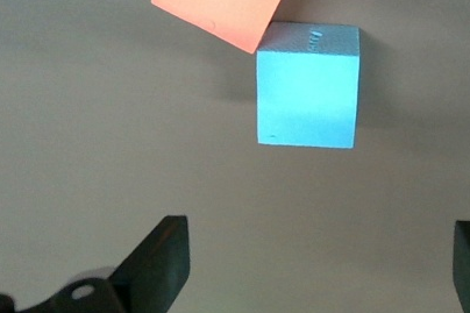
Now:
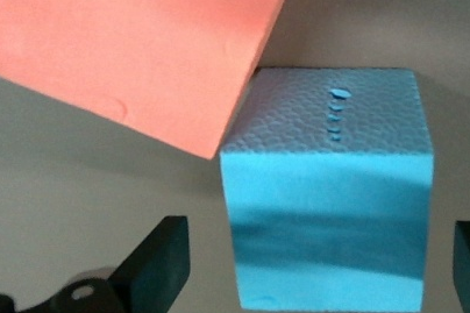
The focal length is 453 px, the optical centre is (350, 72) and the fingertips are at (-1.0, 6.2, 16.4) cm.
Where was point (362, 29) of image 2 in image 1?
[331, 3]
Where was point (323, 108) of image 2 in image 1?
[307, 38]
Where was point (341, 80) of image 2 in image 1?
[318, 28]
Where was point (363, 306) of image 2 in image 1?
[322, 142]
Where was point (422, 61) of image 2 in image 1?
[363, 22]
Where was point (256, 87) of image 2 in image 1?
[273, 29]
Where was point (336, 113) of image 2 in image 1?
[314, 41]
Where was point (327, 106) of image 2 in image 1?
[309, 38]
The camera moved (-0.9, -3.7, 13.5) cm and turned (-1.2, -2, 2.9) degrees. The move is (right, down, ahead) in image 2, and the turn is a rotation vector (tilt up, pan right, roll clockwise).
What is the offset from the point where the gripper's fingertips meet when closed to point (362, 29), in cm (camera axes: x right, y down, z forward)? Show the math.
Match in image 1: (331, 3)
Lens distortion: small
Without the rotation = (331, 3) rotated by (1.2, 2, -2.9) degrees = (343, -6)
Shift in y = -6 - 29 = -35 px
Pixels from centre = -6 - 72 = -78 px
Depth = (focal length · move down - pixels from centre · move ahead) / shift = (453 · (-3.7) - (-78) · 13.5) / (-35) = (-1676.1 - (-1053)) / (-35) = -623.1 / (-35) = 17.8 cm
Right of the camera = (x - centre x) · depth / focal length = (362 - 350) · 17.8 / 453 = 0.5 cm
Down from the camera = (y - centre y) · depth / focal length = (29 - 72) · 17.8 / 453 = -1.7 cm
From the fingertips = (right, down, depth) - fingertips = (0.5, -1.7, 17.8) - (-1.0, 6.2, 16.4) = (1.5, -7.9, 1.4) cm
Between the fingers? no
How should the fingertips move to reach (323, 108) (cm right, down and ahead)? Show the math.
Match in image 1: (307, 38)
Lens distortion: small
Without the rotation = (307, 38) rotated by (1.2, 2, -2.9) degrees = (321, 30)
Shift in y = 30 - 108 = -78 px
Pixels from centre = 30 - 72 = -42 px
Depth = (focal length · move down - pixels from centre · move ahead) / shift = (453 · (-3.7) - (-42) · 13.5) / (-78) = (-1676.1 - (-567)) / (-78) = -1109.1 / (-78) = 14.2 cm
Right of the camera = (x - centre x) · depth / focal length = (323 - 350) · 14.2 / 453 = -0.8 cm
Down from the camera = (y - centre y) · depth / focal length = (108 - 72) · 14.2 / 453 = 1.1 cm
From the fingertips = (right, down, depth) - fingertips = (-0.8, 1.1, 14.2) - (-1.0, 6.2, 16.4) = (0.2, -5.1, -2.2) cm
Between the fingers? no
